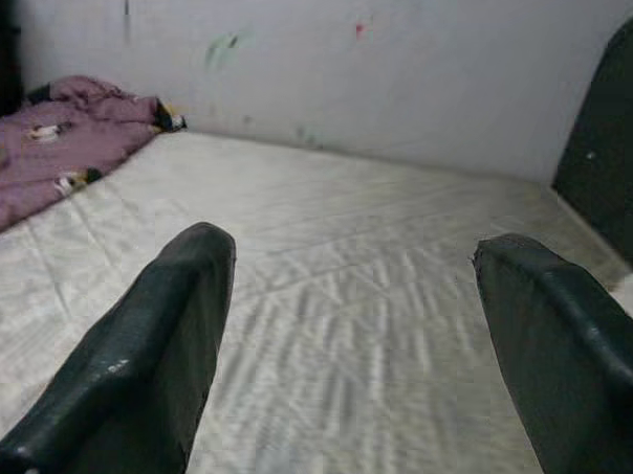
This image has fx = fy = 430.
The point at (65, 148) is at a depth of 113.8 cm.
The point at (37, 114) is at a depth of 130.6 cm.
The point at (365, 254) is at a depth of 89.8 cm.
